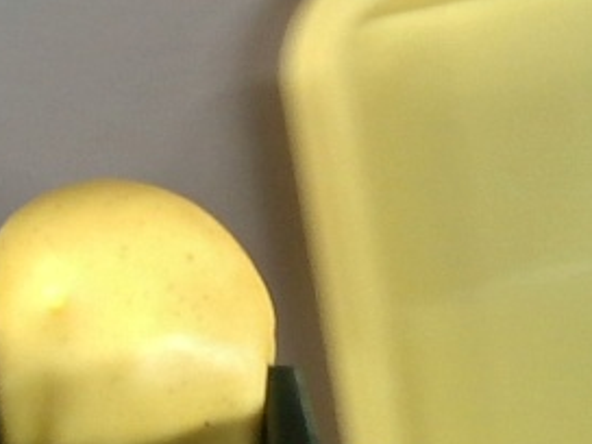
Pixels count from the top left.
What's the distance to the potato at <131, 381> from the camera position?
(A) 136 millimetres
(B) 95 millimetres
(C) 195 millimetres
A
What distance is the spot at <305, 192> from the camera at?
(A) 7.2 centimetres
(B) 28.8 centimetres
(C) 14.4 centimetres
B
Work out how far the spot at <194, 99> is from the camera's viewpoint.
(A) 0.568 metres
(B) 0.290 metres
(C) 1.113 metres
B
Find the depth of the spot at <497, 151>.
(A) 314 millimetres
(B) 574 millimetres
A
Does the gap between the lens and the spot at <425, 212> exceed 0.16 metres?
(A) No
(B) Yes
B
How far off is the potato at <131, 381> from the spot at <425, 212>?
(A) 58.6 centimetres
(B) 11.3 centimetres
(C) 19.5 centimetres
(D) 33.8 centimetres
C
